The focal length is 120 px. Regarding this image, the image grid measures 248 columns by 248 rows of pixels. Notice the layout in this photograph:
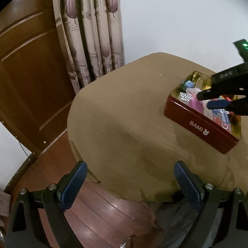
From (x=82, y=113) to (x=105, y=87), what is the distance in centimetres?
10.2

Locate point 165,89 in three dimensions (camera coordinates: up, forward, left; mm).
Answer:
(104, 320, -119)

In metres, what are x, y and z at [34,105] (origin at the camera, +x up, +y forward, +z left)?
(0.136, 0.639, 0.635)

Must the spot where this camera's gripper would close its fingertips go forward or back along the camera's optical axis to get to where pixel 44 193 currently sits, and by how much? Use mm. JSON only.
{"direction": "back", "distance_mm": 74}

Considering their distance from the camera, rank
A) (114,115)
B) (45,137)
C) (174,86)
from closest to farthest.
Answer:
(114,115), (174,86), (45,137)

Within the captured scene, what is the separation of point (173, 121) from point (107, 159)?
21.6cm

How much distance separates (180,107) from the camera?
0.644 feet

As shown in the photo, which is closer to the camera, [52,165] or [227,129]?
[227,129]

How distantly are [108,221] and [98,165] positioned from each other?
1.612 ft

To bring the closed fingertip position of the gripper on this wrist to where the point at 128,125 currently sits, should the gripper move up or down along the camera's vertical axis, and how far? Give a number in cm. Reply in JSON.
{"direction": "up", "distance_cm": 3.7}

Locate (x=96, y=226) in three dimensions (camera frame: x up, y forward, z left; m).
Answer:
(-0.646, 0.515, 0.184)

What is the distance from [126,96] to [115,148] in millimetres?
138

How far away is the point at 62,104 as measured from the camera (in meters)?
0.851

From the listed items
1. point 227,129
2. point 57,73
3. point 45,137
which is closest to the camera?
point 227,129

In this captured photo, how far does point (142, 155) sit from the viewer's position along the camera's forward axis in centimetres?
24.4

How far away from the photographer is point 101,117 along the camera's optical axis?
11.38 inches

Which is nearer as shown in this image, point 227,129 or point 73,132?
point 227,129

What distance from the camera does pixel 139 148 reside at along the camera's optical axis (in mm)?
240

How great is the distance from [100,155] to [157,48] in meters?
0.682

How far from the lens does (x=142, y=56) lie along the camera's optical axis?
2.346 ft

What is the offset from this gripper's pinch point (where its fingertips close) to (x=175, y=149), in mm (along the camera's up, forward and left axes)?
(-7, 69, -88)

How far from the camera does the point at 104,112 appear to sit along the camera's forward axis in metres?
0.280

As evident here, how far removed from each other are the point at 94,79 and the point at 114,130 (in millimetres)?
632

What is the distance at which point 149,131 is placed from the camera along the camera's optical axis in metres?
0.229

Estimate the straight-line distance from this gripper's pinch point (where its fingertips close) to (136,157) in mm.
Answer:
133

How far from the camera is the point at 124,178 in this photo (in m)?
0.327

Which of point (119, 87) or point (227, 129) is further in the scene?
point (119, 87)
